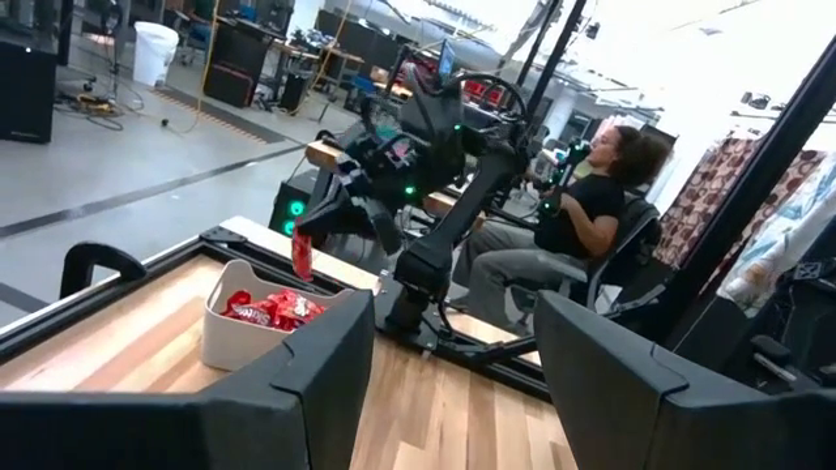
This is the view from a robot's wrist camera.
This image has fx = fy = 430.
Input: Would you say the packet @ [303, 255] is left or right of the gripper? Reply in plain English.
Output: Going by the photo, left.
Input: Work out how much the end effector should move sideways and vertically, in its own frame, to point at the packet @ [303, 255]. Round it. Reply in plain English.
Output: Go 15 cm left and 14 cm down.
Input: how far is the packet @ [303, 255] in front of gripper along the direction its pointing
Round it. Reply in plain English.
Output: Approximately 37 cm.
